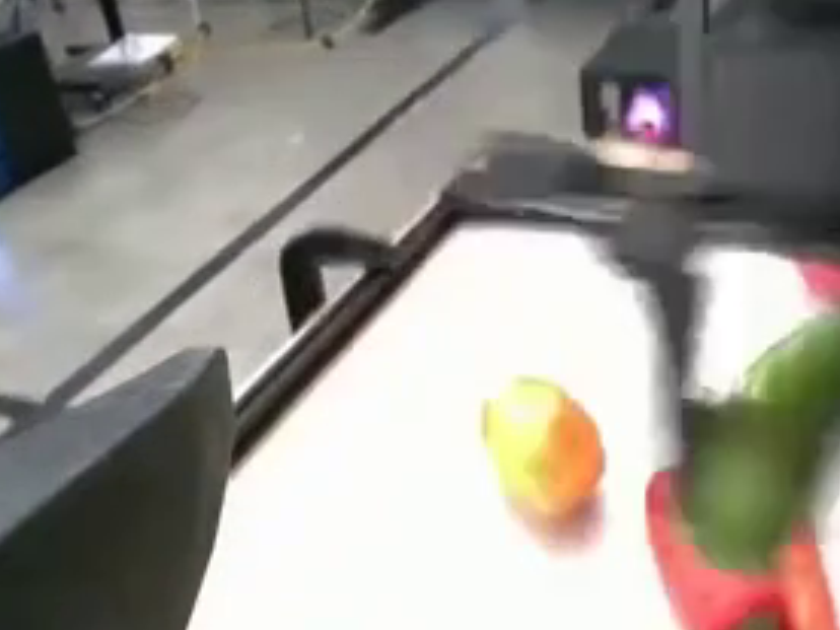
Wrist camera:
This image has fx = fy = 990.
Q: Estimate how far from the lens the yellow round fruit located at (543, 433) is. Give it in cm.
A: That's 48.5 centimeters.
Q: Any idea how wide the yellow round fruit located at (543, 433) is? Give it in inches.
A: Roughly 2.0 inches.
